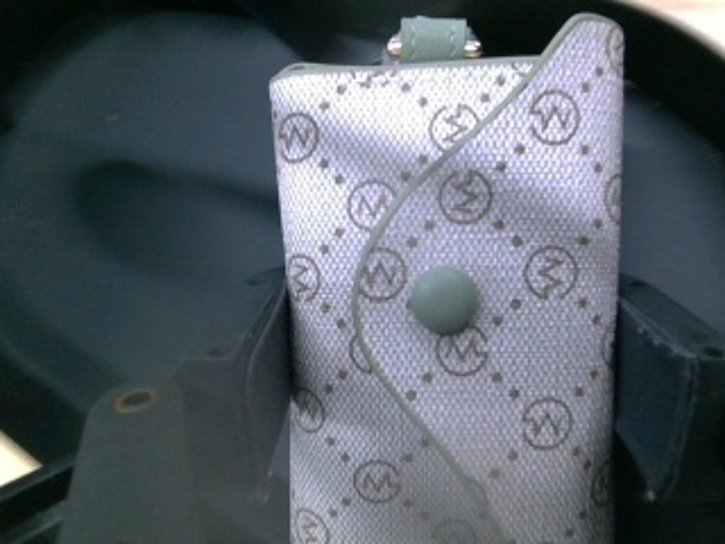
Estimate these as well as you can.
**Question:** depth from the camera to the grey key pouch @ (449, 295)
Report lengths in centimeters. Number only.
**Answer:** 7.8

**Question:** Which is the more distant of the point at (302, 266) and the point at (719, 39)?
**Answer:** point at (719, 39)

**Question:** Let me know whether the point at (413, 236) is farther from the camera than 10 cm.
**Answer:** No

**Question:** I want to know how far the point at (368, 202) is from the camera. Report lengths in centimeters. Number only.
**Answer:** 8.1

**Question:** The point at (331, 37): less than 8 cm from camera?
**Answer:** No

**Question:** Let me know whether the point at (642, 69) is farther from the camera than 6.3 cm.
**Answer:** Yes

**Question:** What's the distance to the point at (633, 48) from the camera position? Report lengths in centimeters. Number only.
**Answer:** 10.3

